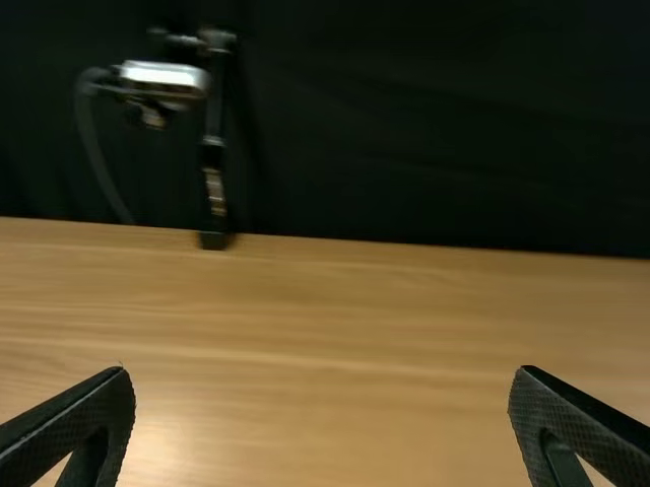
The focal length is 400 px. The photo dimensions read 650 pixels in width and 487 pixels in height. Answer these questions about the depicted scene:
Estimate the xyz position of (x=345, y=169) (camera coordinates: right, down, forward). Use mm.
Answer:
(47, -128, 671)

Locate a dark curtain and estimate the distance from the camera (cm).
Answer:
(438, 123), 60.4 cm

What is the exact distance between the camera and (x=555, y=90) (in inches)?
21.79

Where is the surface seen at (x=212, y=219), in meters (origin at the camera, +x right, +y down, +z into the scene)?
(-0.165, -0.040, 0.616)

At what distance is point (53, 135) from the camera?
0.694m

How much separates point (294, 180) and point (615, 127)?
49.7 centimetres

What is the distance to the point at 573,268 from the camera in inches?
22.90

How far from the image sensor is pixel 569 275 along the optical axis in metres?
0.569

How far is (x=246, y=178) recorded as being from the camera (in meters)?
0.707

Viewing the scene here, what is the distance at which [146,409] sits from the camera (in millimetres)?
401

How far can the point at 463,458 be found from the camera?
0.365m

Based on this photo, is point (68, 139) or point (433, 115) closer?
point (433, 115)

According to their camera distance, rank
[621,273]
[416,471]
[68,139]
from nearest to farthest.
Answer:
[416,471] < [621,273] < [68,139]

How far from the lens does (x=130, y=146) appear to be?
2.212ft

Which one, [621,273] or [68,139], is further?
[68,139]

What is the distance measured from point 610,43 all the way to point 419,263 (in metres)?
0.380

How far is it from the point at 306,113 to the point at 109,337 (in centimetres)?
42.6

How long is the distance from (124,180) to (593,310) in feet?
2.559
